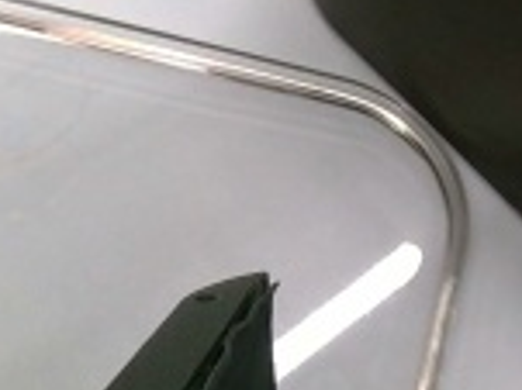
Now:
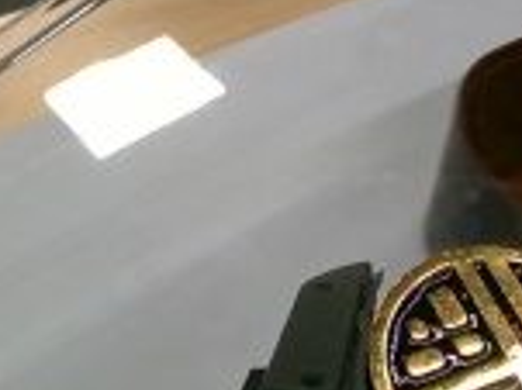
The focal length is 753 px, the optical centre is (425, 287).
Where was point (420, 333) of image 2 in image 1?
moved
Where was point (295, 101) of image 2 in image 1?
out of view
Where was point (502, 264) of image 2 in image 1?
moved
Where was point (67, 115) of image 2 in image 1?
out of view
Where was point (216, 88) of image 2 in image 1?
out of view
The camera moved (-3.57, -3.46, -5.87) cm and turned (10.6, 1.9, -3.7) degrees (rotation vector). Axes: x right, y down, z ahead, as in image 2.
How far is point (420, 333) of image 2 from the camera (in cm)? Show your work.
Match in image 1: it moved, so can't triangulate
Depth ~ 9.6 cm
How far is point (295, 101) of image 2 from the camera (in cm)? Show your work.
Match in image 1: out of view, so can't triangulate
Depth ~ 31.1 cm
